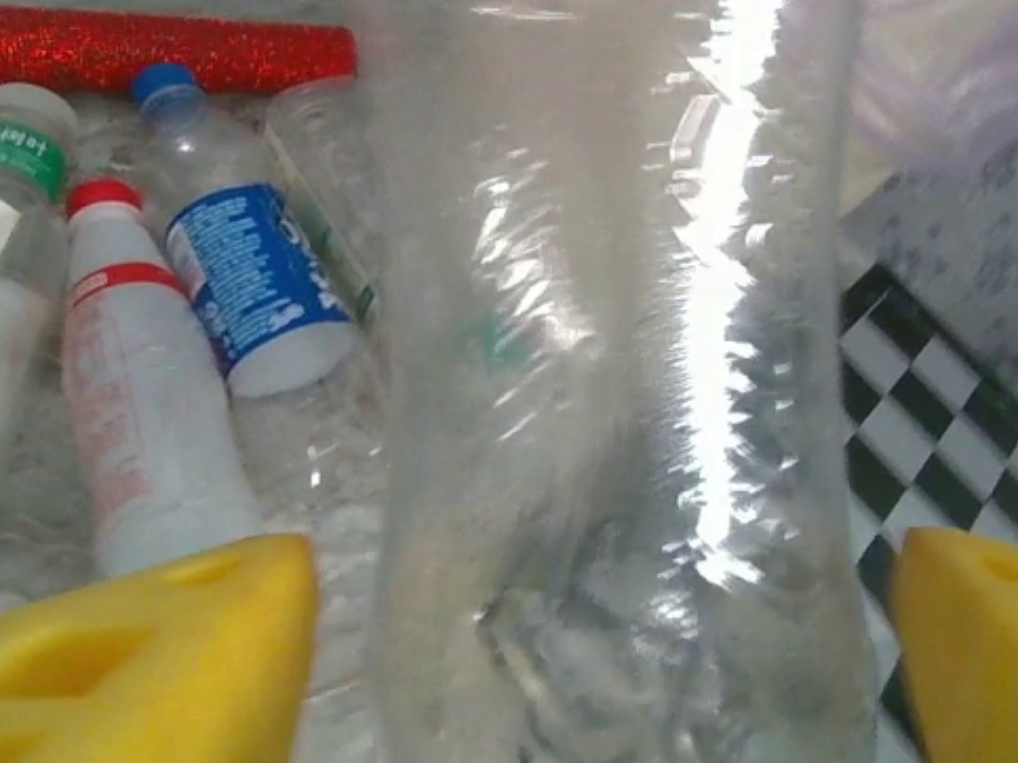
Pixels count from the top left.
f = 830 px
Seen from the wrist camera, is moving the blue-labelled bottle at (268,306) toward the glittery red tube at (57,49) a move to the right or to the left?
left

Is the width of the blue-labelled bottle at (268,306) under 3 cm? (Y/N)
N

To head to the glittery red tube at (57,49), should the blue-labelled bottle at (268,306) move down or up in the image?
up

